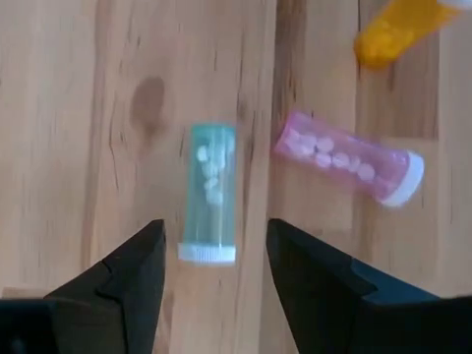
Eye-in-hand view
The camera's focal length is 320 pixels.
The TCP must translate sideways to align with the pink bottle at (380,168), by 83 mm to the right.
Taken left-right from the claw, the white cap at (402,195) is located 83 mm to the right.
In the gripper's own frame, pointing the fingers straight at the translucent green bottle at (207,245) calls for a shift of 3 mm to the left and 29 mm down.
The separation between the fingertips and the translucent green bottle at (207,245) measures 46 mm.
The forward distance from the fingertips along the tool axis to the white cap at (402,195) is 33 mm.
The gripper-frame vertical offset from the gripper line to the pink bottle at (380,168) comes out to 4 mm up.
